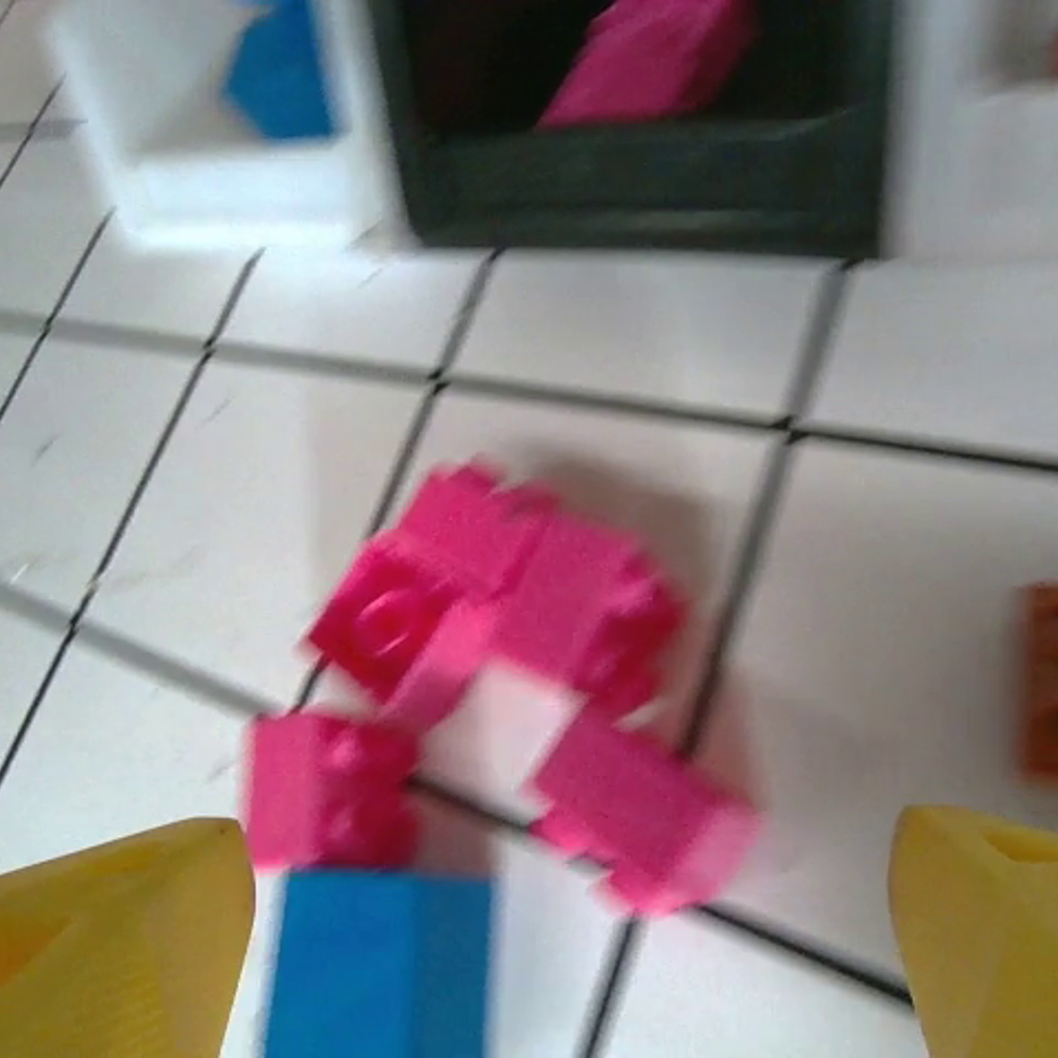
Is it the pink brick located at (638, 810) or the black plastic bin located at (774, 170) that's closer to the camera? The pink brick.
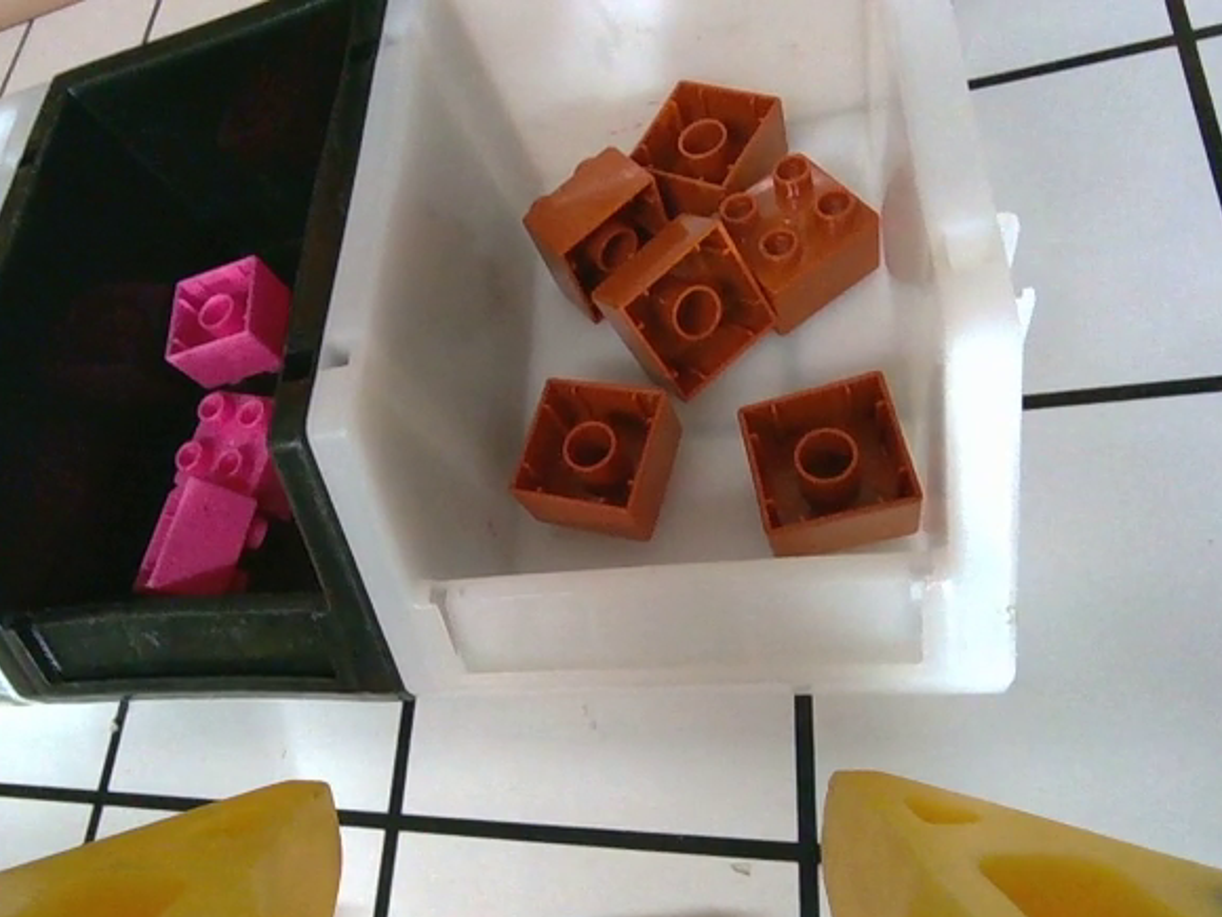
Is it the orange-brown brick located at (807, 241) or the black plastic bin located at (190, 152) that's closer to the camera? The orange-brown brick.
